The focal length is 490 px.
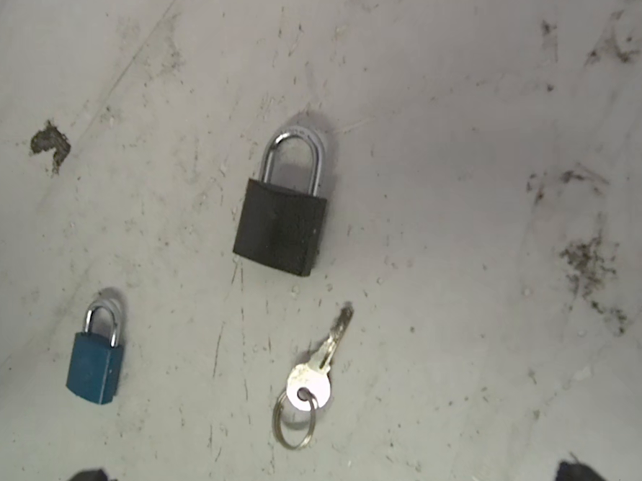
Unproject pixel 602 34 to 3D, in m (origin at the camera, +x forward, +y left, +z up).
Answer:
(0.143, -0.085, 0.059)

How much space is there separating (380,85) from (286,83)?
40 mm

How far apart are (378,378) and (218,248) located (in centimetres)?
8.3

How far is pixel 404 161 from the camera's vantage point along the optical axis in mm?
170

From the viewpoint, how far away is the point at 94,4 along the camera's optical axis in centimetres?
24.1

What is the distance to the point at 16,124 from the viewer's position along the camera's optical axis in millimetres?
268

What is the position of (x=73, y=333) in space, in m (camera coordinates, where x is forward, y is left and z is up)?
(0.245, 0.123, -0.042)

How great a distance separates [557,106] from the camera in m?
0.148

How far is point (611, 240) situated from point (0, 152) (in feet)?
0.988

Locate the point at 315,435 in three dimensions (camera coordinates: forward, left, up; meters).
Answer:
(0.185, 0.002, -0.068)

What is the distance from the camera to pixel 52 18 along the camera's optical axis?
0.837 ft

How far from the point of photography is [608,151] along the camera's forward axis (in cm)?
14.2

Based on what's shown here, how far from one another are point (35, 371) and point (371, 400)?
18.5 centimetres

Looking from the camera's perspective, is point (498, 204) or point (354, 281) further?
point (354, 281)

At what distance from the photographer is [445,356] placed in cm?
16.4

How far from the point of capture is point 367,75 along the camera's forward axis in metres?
0.176

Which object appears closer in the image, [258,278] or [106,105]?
[258,278]

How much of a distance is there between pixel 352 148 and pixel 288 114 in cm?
3.1

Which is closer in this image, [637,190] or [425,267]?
[637,190]

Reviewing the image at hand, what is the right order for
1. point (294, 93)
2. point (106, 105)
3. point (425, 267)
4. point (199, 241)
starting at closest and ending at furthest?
point (425, 267) < point (294, 93) < point (199, 241) < point (106, 105)

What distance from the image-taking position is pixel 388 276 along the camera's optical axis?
17.3 cm

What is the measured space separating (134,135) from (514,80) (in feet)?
0.552

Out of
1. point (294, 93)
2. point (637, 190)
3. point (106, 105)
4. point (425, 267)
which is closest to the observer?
point (637, 190)
